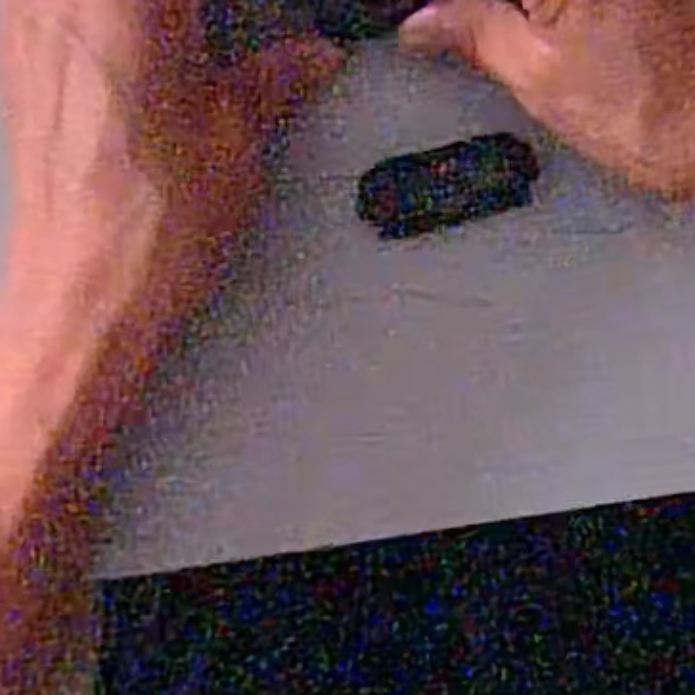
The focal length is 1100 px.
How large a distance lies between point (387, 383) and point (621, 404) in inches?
2.78

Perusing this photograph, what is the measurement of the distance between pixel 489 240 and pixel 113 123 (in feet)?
0.38

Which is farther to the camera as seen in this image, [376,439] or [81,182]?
[376,439]

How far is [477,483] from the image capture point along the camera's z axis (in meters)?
0.32

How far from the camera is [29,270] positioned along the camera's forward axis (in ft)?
0.85

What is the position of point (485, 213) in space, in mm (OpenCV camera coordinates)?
(40, -39, 312)

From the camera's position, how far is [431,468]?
0.32 meters

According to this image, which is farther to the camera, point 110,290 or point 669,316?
point 669,316

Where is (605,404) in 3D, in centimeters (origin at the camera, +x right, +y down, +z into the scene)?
(7.7, 1.7, 32.3)

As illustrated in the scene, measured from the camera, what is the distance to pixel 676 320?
31.7cm

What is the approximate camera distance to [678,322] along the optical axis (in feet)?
1.04

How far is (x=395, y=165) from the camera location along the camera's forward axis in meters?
0.31

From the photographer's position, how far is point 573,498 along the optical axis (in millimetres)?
325

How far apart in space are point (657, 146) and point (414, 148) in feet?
0.24

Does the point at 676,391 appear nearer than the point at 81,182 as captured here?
No

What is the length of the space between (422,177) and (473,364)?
5.7cm

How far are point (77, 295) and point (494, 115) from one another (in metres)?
0.13

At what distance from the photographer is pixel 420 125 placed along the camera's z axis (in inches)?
12.00

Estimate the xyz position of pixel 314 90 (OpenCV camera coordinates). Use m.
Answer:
(-0.009, -0.070, 0.296)

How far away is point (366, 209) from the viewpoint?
306 mm

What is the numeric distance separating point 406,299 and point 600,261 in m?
0.06
